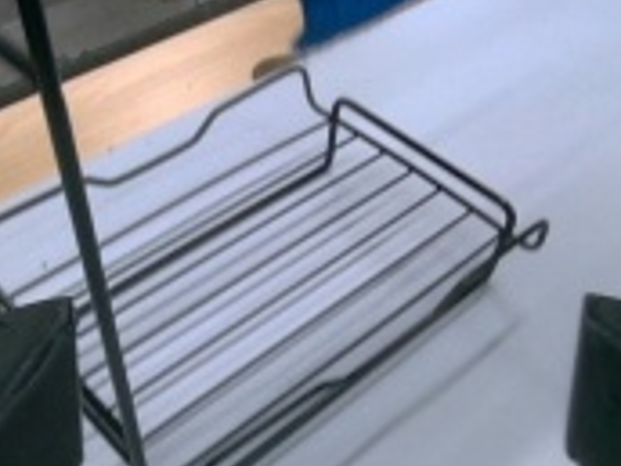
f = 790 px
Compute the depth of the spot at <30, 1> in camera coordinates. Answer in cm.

Roughly 12.9 cm from the viewpoint.

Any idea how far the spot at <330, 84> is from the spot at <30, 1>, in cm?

The distance is about 36.6 cm.

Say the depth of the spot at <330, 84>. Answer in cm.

The spot at <330, 84> sits about 48.7 cm away.

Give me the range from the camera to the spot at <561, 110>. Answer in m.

Around 0.485 m.

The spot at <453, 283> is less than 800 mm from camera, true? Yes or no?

Yes.

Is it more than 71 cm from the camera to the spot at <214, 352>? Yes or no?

No.

